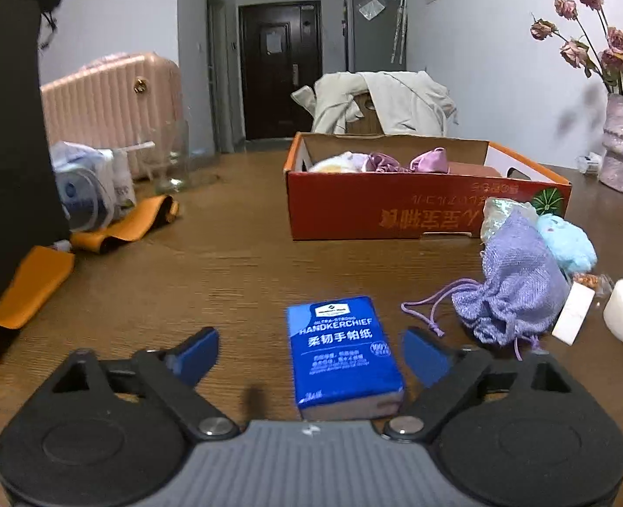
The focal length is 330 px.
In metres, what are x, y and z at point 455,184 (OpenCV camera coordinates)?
(0.140, -0.067, 0.291)

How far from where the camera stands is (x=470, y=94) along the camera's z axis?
1.53 metres

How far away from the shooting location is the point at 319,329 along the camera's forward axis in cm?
18.2

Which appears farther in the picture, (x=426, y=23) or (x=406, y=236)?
(x=426, y=23)

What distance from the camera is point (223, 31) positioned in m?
3.33

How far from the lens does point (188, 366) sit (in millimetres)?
108

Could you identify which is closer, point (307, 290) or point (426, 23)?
point (307, 290)

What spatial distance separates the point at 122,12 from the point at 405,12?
2.57 m

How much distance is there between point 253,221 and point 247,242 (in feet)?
0.17

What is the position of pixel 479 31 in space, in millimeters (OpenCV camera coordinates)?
(883, -1166, 1256)

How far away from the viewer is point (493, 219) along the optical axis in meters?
0.27

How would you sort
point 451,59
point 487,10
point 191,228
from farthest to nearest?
point 451,59
point 487,10
point 191,228

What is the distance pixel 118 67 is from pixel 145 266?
1.340 feet

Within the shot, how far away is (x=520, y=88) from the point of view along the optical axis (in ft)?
3.44

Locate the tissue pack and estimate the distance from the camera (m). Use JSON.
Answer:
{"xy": [343, 354], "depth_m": 0.164}

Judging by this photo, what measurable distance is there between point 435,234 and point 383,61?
297.0 cm

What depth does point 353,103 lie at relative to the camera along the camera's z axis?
3.656ft

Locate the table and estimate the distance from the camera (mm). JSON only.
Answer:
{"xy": [226, 264], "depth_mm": 294}

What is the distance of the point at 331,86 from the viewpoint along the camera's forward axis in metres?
1.10
